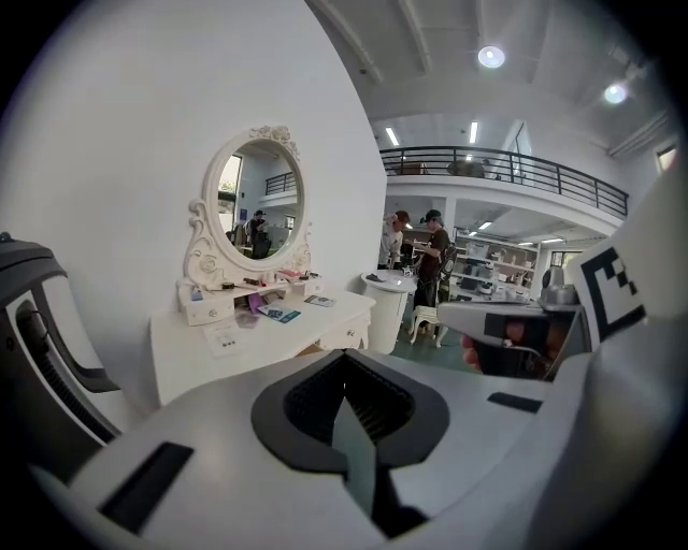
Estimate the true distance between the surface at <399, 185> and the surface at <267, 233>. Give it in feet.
12.5 feet
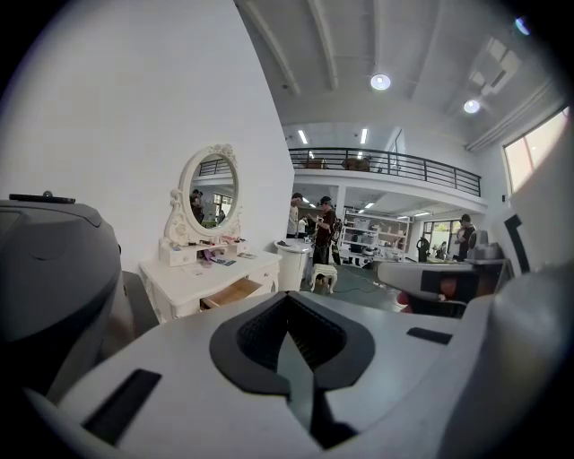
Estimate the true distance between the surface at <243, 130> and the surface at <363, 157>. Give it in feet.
14.1 feet
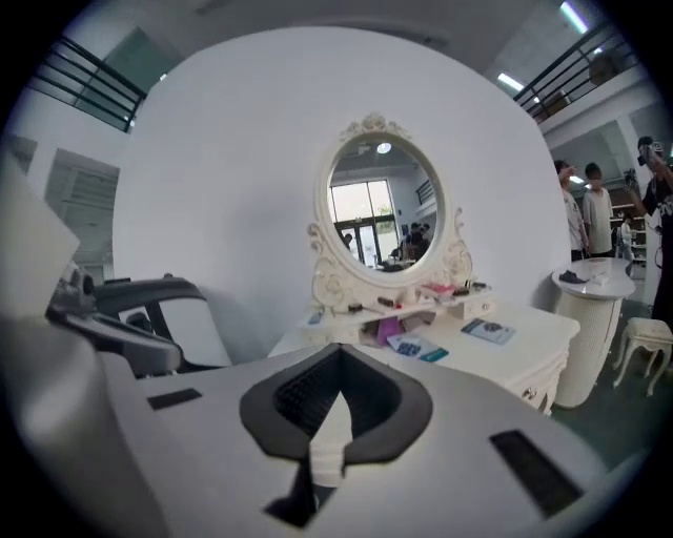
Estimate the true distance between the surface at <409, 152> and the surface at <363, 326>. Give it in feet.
2.4 feet
